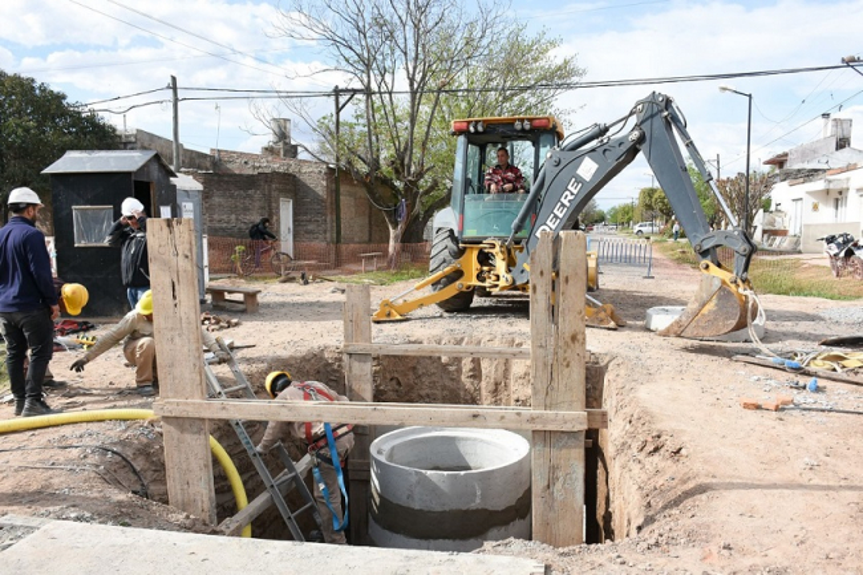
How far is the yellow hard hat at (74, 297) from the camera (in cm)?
600.0
